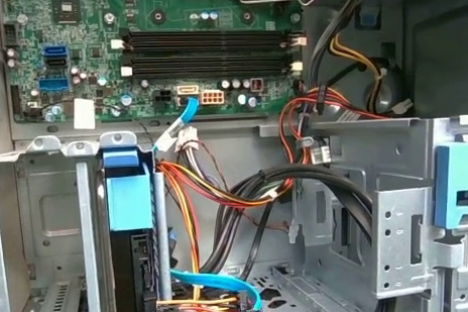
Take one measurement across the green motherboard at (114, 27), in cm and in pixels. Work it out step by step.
Real size ≈ 24.6 cm
Endpoints: (3, 29), (300, 25)
Size in the image = sqrt((300 - 3)^2 + (29 - 25)^2) = 297 px
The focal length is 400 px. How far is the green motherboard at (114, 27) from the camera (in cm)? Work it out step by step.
Distance from the camera = focal length * real size / size in the image = 400 * 24.6 / 297 = 33.1 cm
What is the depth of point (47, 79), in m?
0.312
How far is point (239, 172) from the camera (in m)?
0.371
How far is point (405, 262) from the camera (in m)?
0.225
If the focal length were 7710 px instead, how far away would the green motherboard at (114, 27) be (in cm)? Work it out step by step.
Distance from the camera = focal length * real size / size in the image = 7710 * 24.6 / 297 = 638.6 cm
